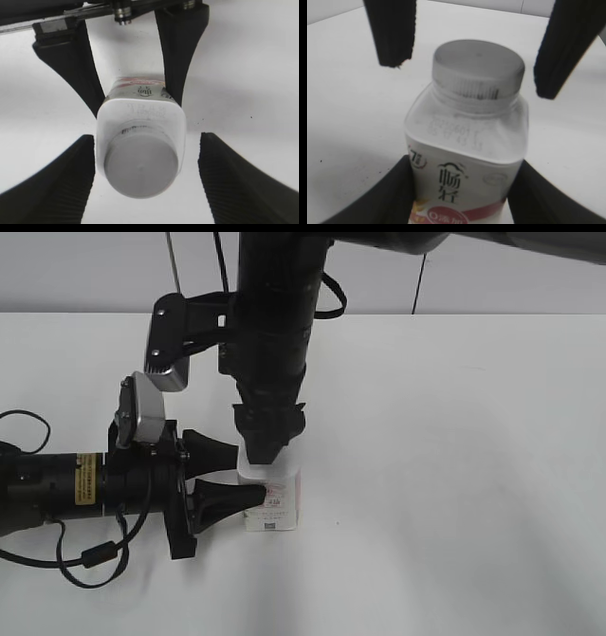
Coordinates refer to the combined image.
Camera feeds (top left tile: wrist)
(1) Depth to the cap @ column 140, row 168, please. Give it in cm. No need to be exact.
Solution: ~11 cm.
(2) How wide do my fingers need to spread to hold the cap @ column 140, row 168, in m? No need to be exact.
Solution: ~0.04 m.
